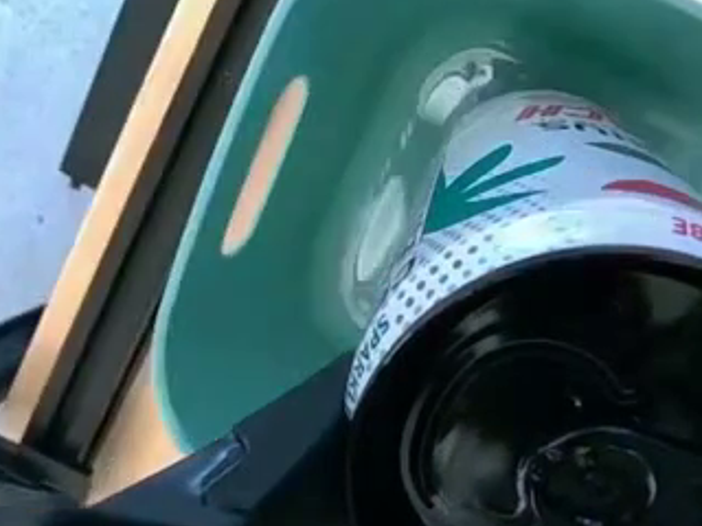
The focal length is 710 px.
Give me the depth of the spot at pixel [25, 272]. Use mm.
It's roughly 1175 millimetres from the lens.
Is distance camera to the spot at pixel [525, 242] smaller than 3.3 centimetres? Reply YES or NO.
NO
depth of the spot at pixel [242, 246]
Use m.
The depth is 0.188 metres.
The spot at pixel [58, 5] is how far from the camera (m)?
Depth: 1.058 metres.
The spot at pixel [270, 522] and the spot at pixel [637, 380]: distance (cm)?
Somewhere around 4.0 centimetres.
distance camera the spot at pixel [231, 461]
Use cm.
Its depth is about 7.3 centimetres.
